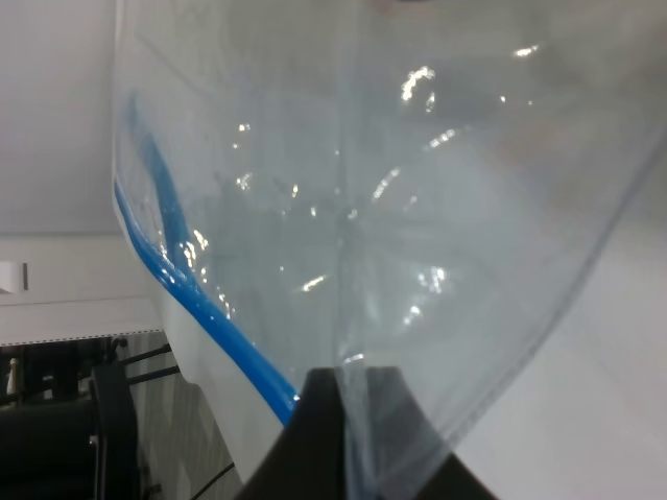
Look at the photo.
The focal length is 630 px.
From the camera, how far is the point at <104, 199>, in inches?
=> roughly 36.2 inches
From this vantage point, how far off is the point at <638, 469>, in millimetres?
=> roughly 95 millimetres
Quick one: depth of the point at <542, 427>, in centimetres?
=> roughly 17.2 centimetres
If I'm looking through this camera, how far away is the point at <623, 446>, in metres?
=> roughly 0.099 metres
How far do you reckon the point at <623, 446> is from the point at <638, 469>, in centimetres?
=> roughly 0.5 centimetres
